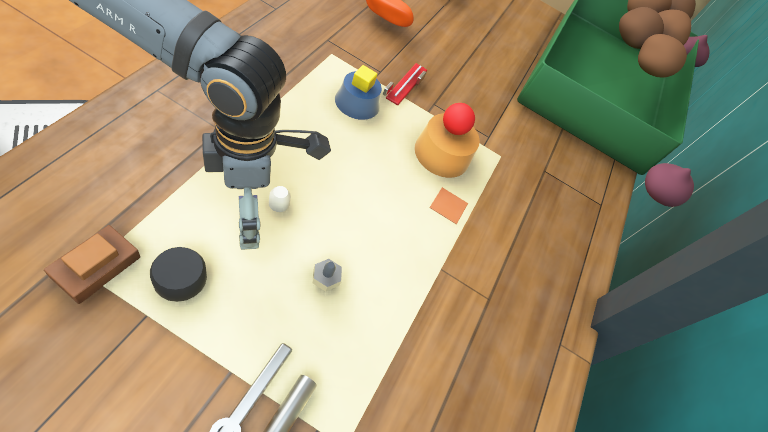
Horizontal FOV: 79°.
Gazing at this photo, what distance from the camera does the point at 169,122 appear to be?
75.2 cm

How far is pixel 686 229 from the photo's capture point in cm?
134.1

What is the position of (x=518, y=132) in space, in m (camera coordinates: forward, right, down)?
(0.971, 0.282, -0.175)

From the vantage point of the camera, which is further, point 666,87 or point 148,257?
point 666,87

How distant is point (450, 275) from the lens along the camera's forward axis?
74.1cm

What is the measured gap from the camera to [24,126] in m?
1.283

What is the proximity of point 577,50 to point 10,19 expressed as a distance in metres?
2.040

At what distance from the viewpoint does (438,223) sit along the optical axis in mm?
786

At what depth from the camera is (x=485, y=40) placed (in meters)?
1.118

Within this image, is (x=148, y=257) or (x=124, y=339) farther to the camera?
(x=148, y=257)

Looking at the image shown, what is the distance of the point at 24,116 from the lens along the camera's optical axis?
1.299 metres

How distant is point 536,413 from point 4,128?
4.877ft

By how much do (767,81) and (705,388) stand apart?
1025mm

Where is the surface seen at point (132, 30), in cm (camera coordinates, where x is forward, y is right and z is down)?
(42.8, -23.3, -17.2)

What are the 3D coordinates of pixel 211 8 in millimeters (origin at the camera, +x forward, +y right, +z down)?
(2101, -783, -942)

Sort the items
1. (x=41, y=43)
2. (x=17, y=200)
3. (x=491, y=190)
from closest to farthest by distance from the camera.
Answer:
(x=17, y=200) < (x=491, y=190) < (x=41, y=43)

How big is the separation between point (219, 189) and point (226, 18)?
413 millimetres

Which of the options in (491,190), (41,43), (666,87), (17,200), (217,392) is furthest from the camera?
(41,43)

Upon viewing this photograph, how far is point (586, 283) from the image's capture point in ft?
2.645

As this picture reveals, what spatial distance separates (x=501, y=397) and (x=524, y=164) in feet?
1.519

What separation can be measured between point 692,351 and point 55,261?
1211 mm

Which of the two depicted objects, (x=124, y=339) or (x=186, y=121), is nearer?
(x=124, y=339)

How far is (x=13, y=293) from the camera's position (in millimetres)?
562
